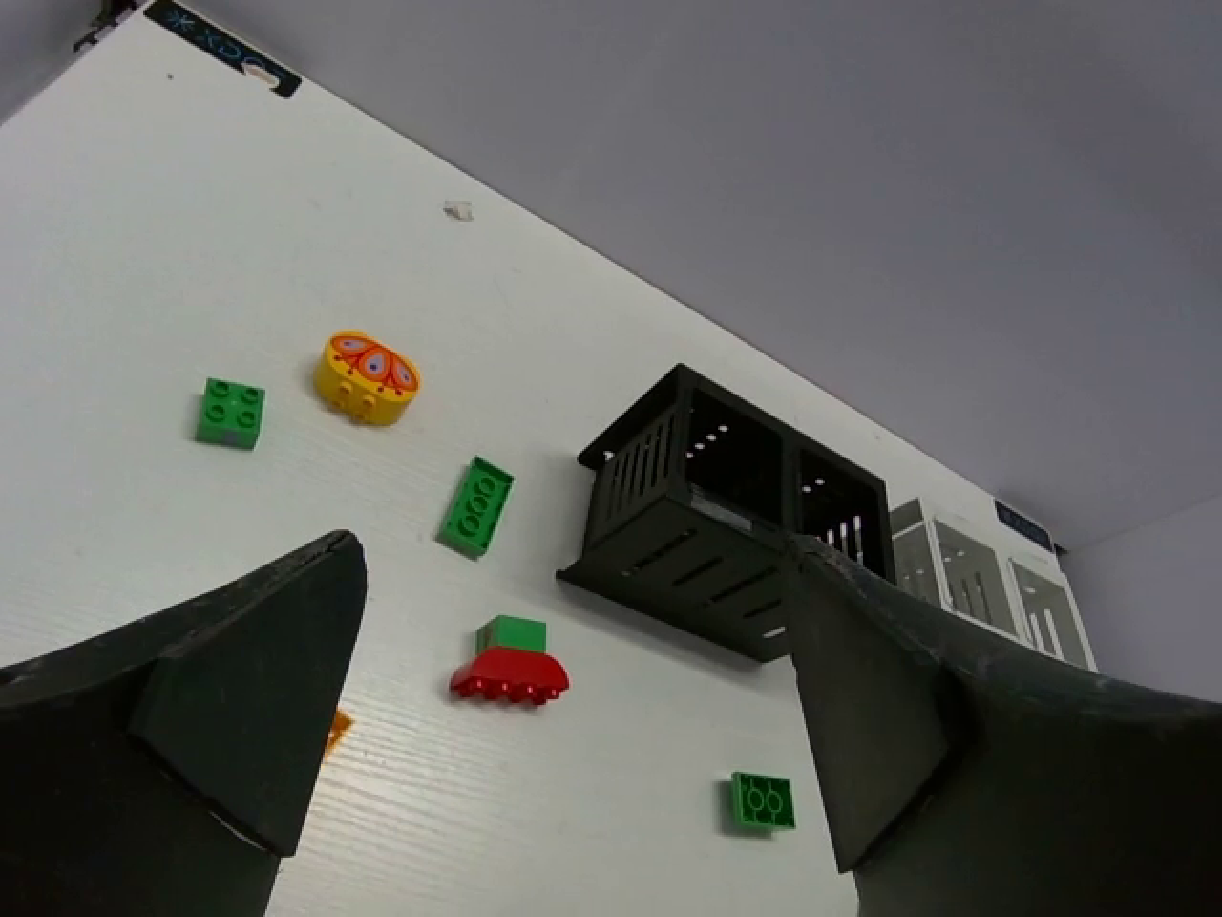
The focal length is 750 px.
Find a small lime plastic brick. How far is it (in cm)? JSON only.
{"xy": [760, 797], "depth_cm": 49.3}
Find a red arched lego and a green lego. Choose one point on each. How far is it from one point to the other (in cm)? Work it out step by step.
Red arched lego: pixel (510, 673), depth ~ 42.6 cm
Green lego: pixel (231, 411), depth ~ 42.2 cm
Gap in the image plane ~ 21.7 cm
Depth gap = 42.6 - 42.2 = 0.4 cm
Distance = sqrt(gap in the image plane**2 + depth gap**2) = sqrt(21.7**2 + 0.4**2) = 21.7 cm
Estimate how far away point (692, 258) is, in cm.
70.1
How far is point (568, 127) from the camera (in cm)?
61.4
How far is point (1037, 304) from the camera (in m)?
0.691
